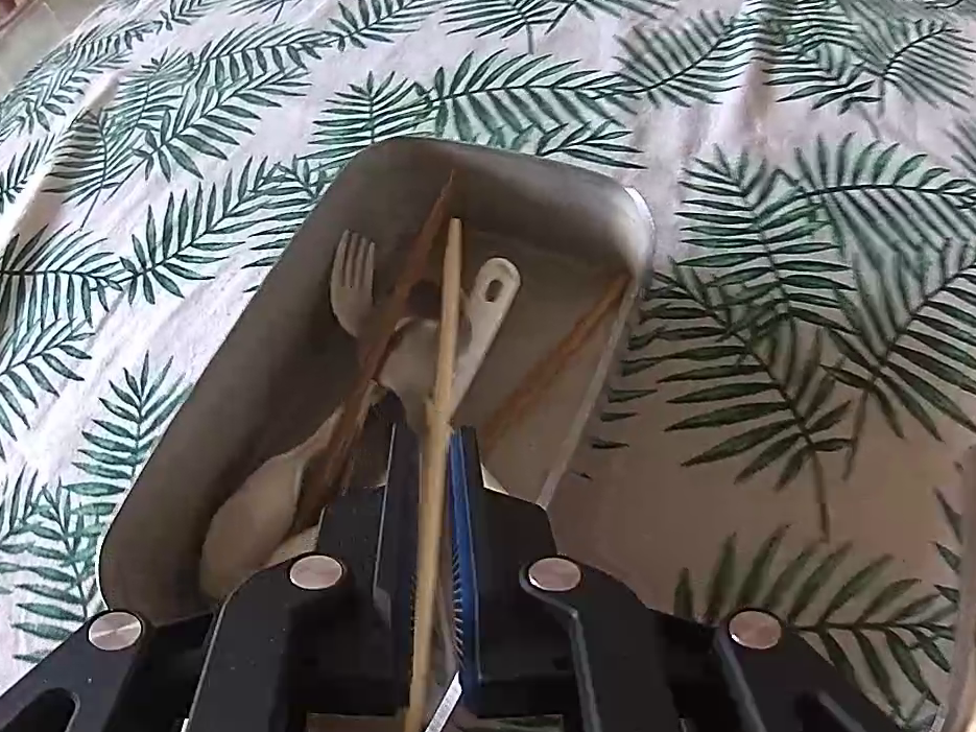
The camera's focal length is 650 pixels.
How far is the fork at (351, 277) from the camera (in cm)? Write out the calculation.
Physical size: about 4.3 cm
Edges: (350, 335), (353, 232)
Size in the image = sqrt((353 - 350)^2 + (335 - 232)^2) = 103 px
Depth = focal length * physical size / size in the image = 650 * 4.3 / 103 = 27.1 cm
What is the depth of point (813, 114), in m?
0.291
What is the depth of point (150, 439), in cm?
26.1
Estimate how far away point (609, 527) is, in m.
0.205
